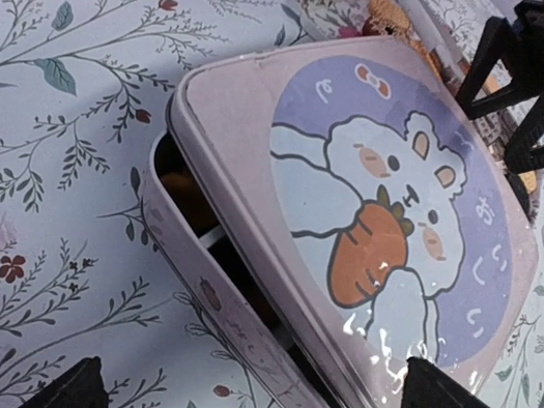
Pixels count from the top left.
The depth of the surface at (423, 84) exceeds that of the surface at (37, 219) by 2 inches.
The range from the camera to the surface at (449, 40) is 12 inches.
The surface at (122, 52) appears at a camera distance of 8 inches.
The camera sees the surface at (432, 277) at a depth of 5 inches.
In the comparison between the surface at (237, 343) and the surface at (428, 96), the closer to the camera is the surface at (237, 343).
The distance of the surface at (423, 84) from the surface at (122, 52) is about 7 inches.
